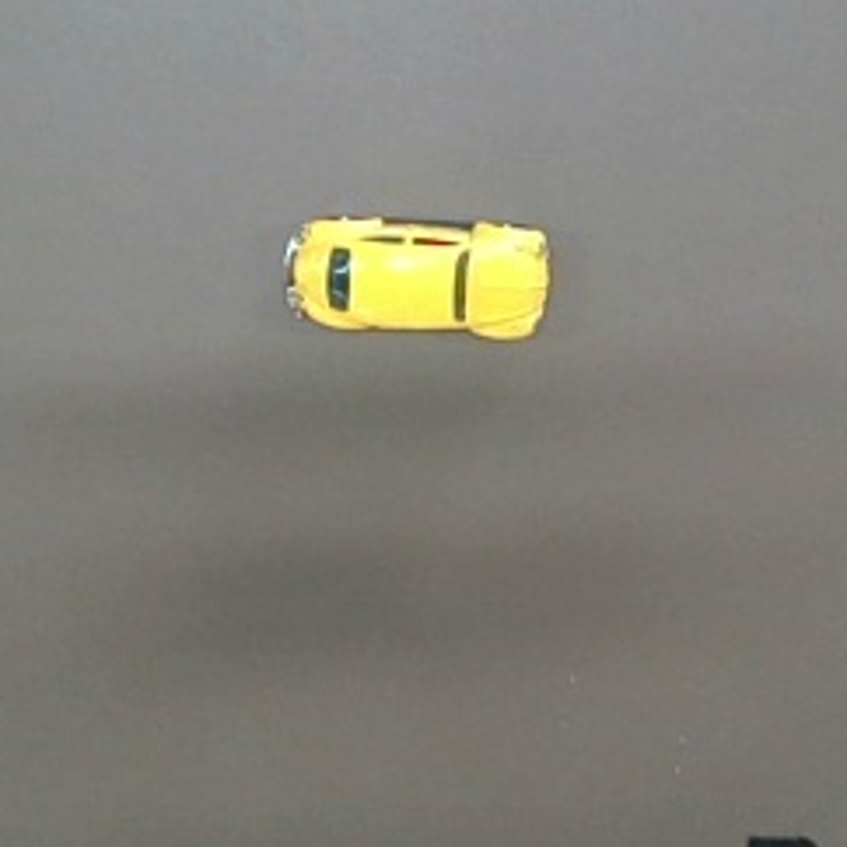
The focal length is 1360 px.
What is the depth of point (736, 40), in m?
0.57
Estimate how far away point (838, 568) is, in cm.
61.8
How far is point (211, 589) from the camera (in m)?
0.61
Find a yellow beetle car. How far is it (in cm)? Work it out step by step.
Position in the image: (358, 271)
Opposite edges: (284, 272), (546, 282)
Size in the image = √((546 − 284)² + (282 − 272)²) = 262 px
Real size ≈ 10.9 cm
Distance from the camera = focal length × real size / size in the image = 1360 × 10.9 / 262 = 56.6 cm
